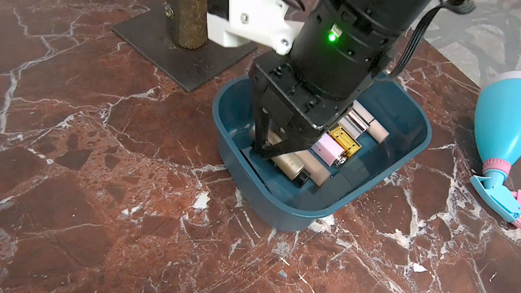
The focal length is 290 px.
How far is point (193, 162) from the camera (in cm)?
32.1
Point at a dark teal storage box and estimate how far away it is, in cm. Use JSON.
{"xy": [277, 203], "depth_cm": 24.4}
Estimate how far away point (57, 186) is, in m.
0.273
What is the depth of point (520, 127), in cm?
41.0
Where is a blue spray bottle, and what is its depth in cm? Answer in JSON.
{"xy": [514, 97], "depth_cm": 42.2}
